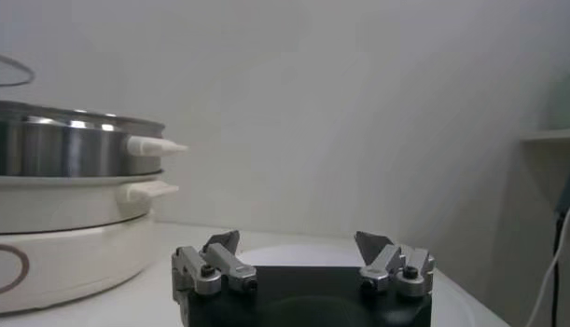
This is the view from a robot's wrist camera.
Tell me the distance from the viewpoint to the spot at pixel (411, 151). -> ~0.735 m
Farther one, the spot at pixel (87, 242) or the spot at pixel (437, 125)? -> the spot at pixel (437, 125)
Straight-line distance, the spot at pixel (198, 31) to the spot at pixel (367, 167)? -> ~0.517 m
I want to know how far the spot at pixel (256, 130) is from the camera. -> ~0.734 m
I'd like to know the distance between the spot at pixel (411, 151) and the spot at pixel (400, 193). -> ~0.105 m
